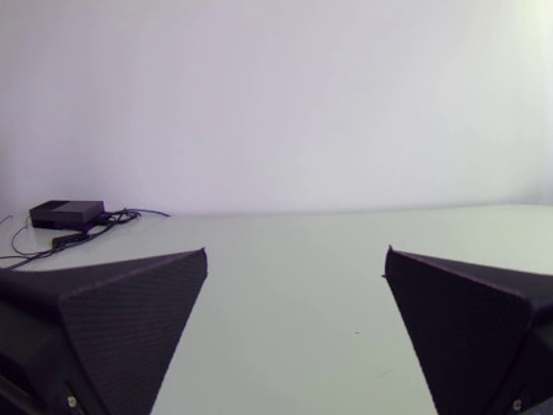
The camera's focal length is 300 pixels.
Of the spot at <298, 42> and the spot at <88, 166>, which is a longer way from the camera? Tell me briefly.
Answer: Looks like the spot at <88, 166>.
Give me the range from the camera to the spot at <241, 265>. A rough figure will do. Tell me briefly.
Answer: It's 54 cm away.
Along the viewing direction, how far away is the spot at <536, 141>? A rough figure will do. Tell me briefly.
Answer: Its depth is about 74 cm.
